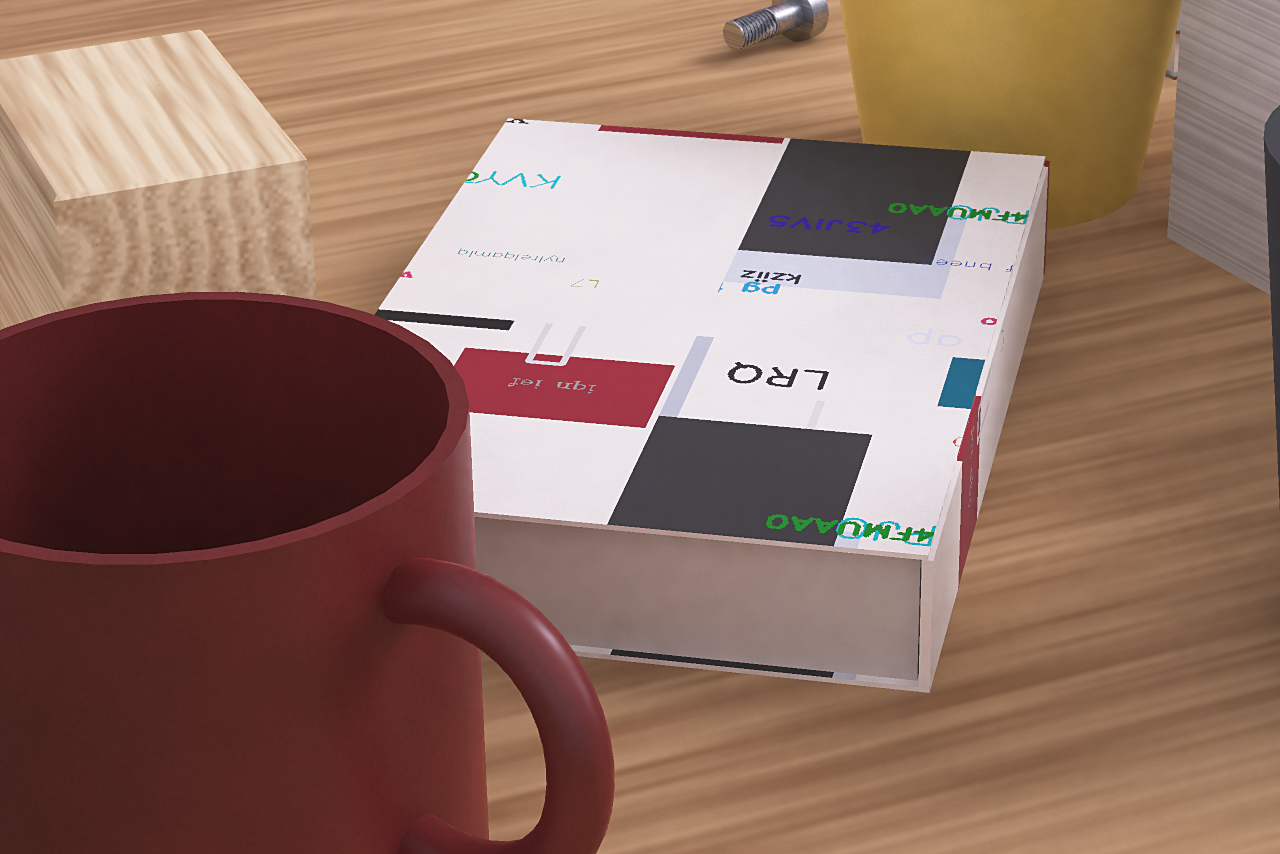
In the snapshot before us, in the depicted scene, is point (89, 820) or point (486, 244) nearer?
point (89, 820)

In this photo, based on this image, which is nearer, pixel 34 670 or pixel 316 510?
pixel 34 670

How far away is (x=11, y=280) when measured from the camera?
0.684 m

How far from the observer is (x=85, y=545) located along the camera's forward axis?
55.3 centimetres

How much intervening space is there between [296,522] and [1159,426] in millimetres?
199

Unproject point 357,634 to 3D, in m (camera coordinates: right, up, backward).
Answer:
(-0.041, -0.030, -0.481)

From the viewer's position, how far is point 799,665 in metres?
0.586

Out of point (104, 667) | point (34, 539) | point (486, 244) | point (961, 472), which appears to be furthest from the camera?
point (486, 244)

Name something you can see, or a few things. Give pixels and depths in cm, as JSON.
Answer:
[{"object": "mug", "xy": [270, 636], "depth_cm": 47.2}]

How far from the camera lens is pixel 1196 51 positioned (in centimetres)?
72.4

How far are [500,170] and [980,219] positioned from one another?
0.107 metres

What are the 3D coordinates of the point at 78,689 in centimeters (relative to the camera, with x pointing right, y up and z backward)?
(-8.1, -3.8, -47.3)

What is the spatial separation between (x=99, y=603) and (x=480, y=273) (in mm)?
219

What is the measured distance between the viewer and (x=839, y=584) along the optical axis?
0.576 m

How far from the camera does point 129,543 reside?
55.7cm

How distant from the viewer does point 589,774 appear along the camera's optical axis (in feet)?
1.551

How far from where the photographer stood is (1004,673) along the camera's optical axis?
1.920ft
